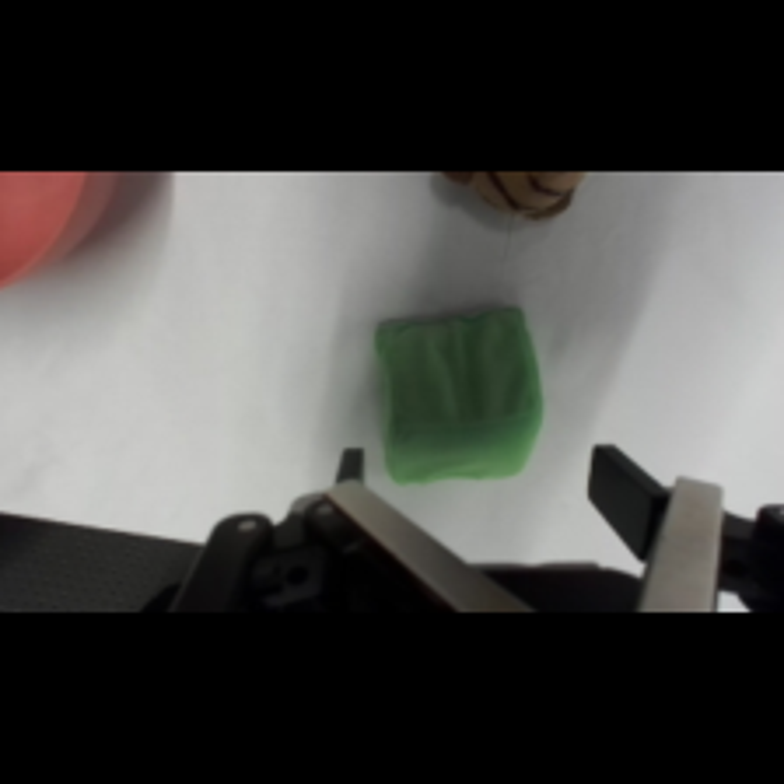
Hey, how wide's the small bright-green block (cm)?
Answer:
8.0
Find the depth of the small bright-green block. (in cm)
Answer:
21.6
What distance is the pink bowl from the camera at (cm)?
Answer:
20.2
